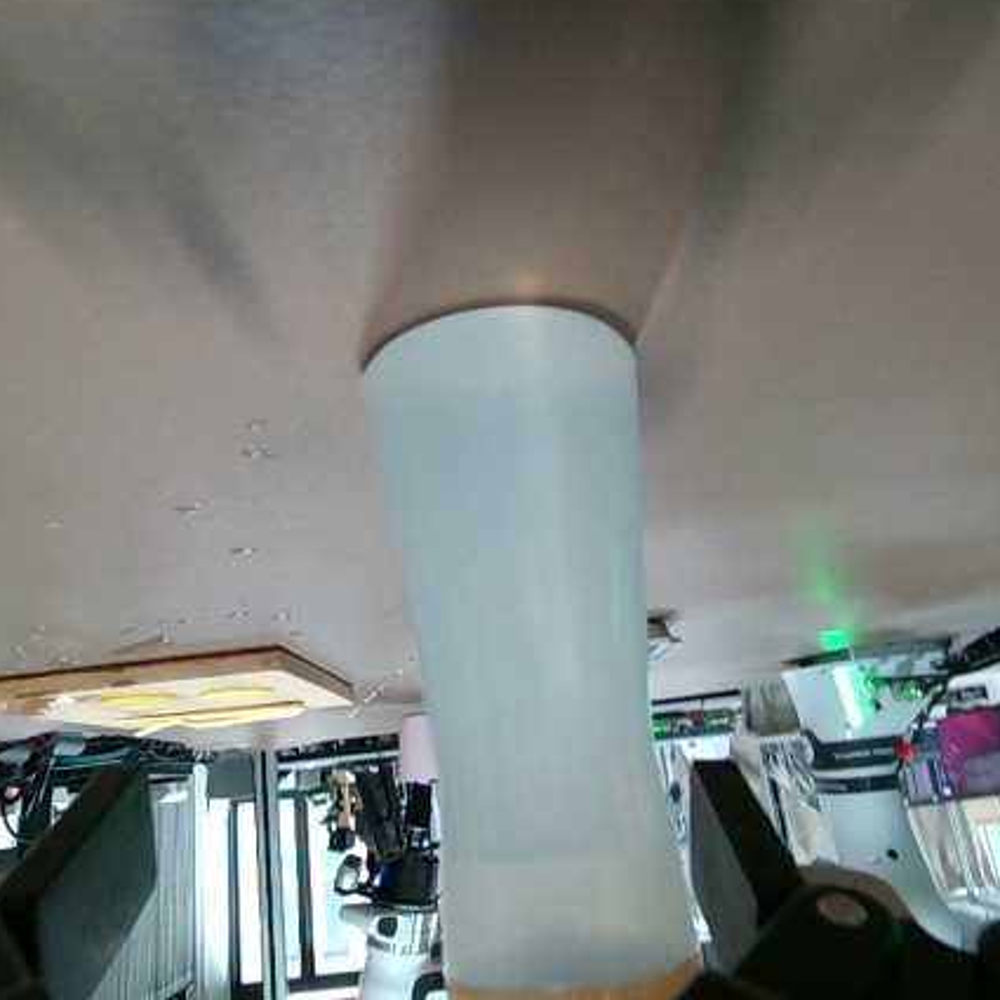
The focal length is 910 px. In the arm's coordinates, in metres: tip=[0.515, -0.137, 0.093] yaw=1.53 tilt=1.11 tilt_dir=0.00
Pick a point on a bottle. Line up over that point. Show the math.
Bottle: at (525, 674)
Going straight down, the gripper lands at: (391, 289)
Error right in the image ≈ 0.021 m
Error up in the image ≈ -0.021 m
Image right, in the arm's axes = (cos(yaw), sin(yaw)) = (cos(1.53), sin(1.53)) = (0.041, 0.999)
Image up, in the arm's axes = (-sin(yaw), cos(yaw)) = (-0.999, 0.041)
Move = error right * image right + error up * image up = 0.021 * (0.041, 0.999) + (-0.021) * (-0.999, 0.041) = (0.022, 0.020) m
Goal = tip + move = (0.515, -0.137) + (0.022, 0.020) = (0.537, -0.117) m
Distance to move = sqrt(0.022^2 + 0.020^2) = 0.030 m
Lined up before the move (within 0.02 m)? 0.030 >= 0.02, so no
